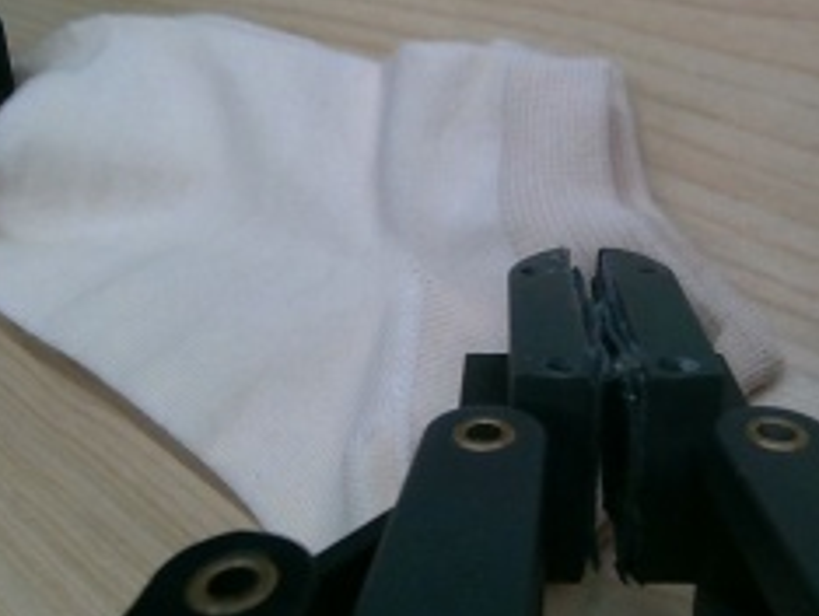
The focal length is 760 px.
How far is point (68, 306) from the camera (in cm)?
15.7
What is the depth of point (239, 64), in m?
0.178
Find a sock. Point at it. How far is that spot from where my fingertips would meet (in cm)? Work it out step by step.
Where the fingertips would meet: at (583, 330), depth ~ 11.2 cm
Sock: at (243, 211), depth ~ 15.9 cm
Ahead = object depth - fingertip depth = 15.9 - 11.2 = 4.7 cm
Right of the fingertips ~ -6.7 cm
Down from the fingertips ~ -2.1 cm
Straight-line distance = sqrt(ahead**2 + right**2 + down**2) = sqrt(4.7**2 + (-6.7)**2 + (-2.1)**2) = 8.4 cm
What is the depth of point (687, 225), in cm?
12.8
